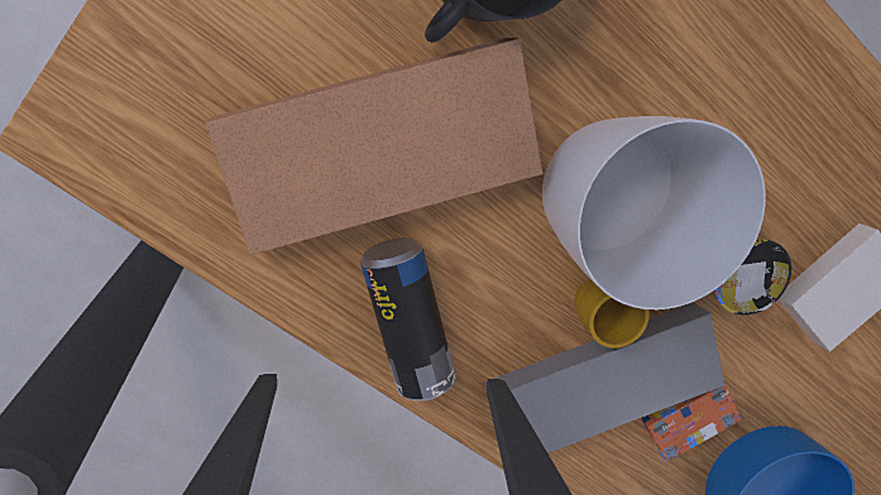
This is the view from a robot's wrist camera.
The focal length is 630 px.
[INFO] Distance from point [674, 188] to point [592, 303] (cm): 13
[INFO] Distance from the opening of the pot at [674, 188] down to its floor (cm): 10
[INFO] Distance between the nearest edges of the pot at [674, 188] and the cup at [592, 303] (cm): 1
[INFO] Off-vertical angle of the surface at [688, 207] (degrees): 9
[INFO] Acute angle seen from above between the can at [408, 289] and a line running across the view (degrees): 77
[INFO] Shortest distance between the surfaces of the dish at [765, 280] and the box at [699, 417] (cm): 7
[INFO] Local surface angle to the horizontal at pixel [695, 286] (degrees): 87
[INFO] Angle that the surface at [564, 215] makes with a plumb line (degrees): 5
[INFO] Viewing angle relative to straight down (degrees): 22
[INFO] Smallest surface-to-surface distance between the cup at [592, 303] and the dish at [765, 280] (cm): 8
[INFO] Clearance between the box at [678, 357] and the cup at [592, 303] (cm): 2
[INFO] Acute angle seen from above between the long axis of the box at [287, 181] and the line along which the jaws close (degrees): 15
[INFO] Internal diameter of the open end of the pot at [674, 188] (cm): 14
